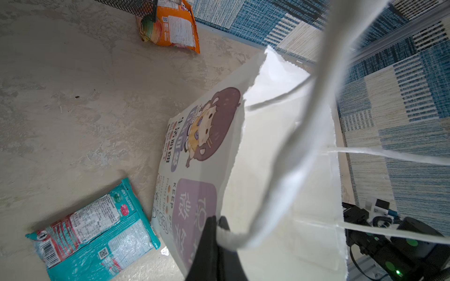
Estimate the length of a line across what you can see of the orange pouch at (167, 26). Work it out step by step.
Real span: about 14.4 cm
Edges: (138, 26), (196, 26)
Span in pixels = 196 - 138 = 58 px
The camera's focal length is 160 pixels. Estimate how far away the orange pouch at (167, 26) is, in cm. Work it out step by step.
Distance from the camera = focal length * real span / span in pixels = 160 * 14.4 / 58 = 39.7 cm
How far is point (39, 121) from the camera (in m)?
0.273
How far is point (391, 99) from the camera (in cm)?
58.0
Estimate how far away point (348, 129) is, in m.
0.699
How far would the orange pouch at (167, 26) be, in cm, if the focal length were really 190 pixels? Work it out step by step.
Distance from the camera = focal length * real span / span in pixels = 190 * 14.4 / 58 = 47.2 cm
